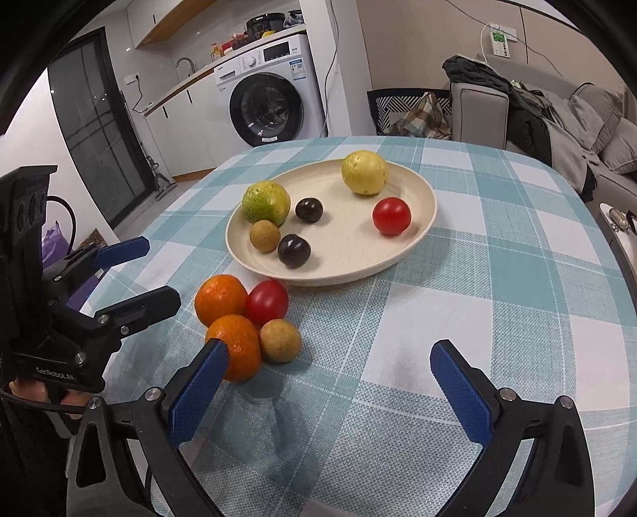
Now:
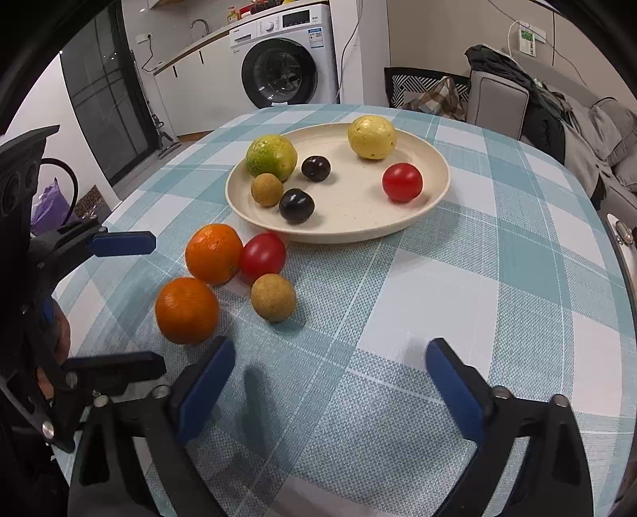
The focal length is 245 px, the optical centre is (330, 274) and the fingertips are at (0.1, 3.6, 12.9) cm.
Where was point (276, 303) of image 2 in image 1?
[284, 345]
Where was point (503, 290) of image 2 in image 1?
[497, 308]
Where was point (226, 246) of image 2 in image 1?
[232, 296]
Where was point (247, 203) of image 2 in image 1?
[247, 249]
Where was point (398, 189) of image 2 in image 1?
[388, 223]
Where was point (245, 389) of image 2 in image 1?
[262, 426]
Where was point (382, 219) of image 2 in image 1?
[375, 255]
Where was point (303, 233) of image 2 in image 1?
[303, 279]
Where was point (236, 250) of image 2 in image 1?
[241, 299]
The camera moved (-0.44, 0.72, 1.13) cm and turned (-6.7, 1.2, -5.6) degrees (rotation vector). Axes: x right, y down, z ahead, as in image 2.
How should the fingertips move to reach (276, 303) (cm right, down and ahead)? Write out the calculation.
In image 1: (284, 345)
Lens distortion: small
With the camera's turn undone = (284, 345) rotated by (6.7, -1.2, 5.6) degrees = (275, 310)
Parallax in y = 310 - 303 = 7 px, too small to triangulate
Depth ≈ 12.3 cm
Right of the camera = (x - centre x) × depth / focal length = (276 - 330) × 12.3 / 245 = -2.7 cm
Down from the camera = (y - centre y) × depth / focal length = (303 - 274) × 12.3 / 245 = 1.5 cm
From the fingertips = (right, down, depth) - fingertips = (-2.7, 1.5, 12.3) - (0.1, 3.6, 12.9) = (-2.8, -2.1, -0.6) cm
Between the fingers? no
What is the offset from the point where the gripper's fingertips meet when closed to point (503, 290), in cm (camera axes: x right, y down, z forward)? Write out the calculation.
In image 1: (497, 308)
Lens distortion: too large to triangulate
Depth ≈ 13.3 cm
Right of the camera ≈ 11.6 cm
Down from the camera ≈ 1.1 cm
From the fingertips = (right, down, depth) - fingertips = (11.6, 1.1, 13.3) - (0.1, 3.6, 12.9) = (11.5, -2.5, 0.4) cm
Between the fingers? no
